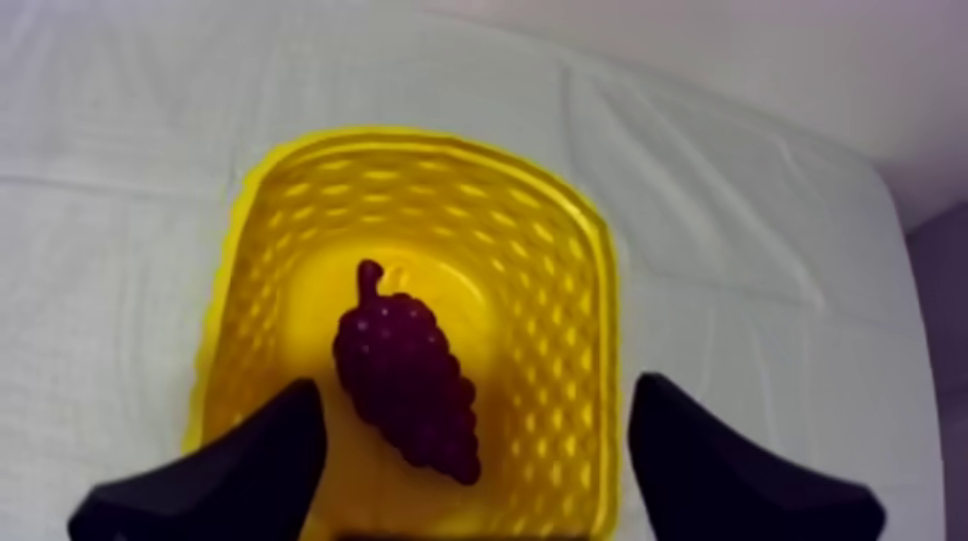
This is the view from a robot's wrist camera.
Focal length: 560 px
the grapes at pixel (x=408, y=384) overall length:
5.0 in
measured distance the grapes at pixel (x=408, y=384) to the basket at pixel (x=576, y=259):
4.7 in
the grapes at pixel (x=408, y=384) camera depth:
12.2 in
